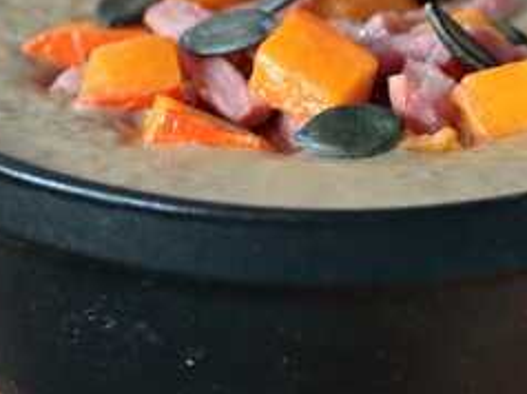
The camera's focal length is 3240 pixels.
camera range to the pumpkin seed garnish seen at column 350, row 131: 0.419 m
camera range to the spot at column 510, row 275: 0.411 m
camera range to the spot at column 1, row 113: 0.428 m
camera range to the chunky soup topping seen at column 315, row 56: 0.429 m
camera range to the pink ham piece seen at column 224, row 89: 0.433 m
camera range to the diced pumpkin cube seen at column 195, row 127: 0.421 m
